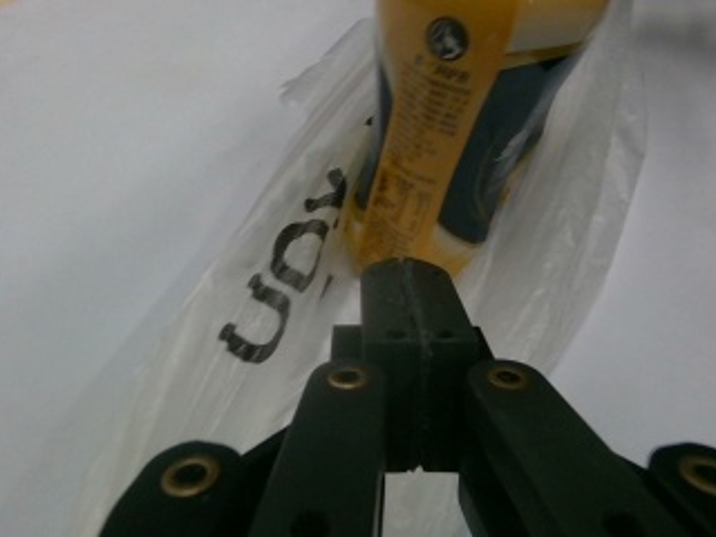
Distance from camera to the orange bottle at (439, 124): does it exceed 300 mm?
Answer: No
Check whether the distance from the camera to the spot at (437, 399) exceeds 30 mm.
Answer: Yes
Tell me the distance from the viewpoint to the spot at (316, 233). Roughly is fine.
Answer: 220 mm
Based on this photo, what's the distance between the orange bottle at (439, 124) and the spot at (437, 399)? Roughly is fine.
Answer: 83 mm
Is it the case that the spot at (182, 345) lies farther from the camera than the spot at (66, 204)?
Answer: No
